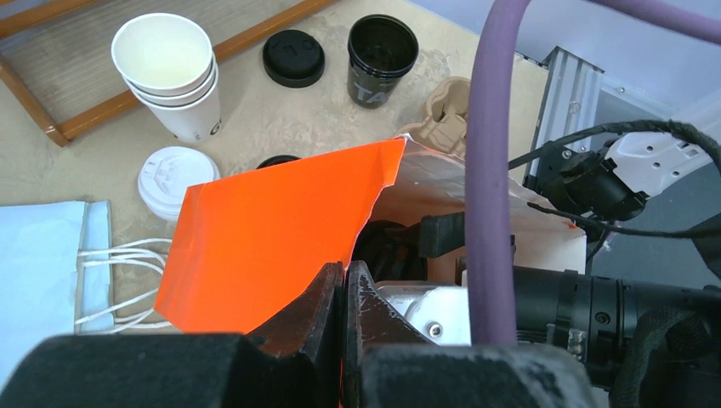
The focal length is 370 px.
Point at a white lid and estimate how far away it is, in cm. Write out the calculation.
Pixel: (176, 169)
Edges: (147, 204), (199, 152)
Size in pixels = sqrt((199 - 147)^2 + (204 - 152)^2) = 74 px
True size: about 8.4 cm
Depth = focal length * true size / size in pixels = 370 * 8.4 / 74 = 42.0 cm
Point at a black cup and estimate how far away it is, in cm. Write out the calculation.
Pixel: (382, 38)
Edges: (348, 90), (401, 22)
Size in pixels = sqrt((401 - 348)^2 + (90 - 22)^2) = 86 px
True size: about 10.9 cm
Depth = focal length * true size / size in pixels = 370 * 10.9 / 86 = 46.9 cm
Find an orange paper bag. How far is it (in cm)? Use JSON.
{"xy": [271, 221], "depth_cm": 20.0}
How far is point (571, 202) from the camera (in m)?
0.473
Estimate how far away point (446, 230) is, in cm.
19.0
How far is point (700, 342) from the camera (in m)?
0.144
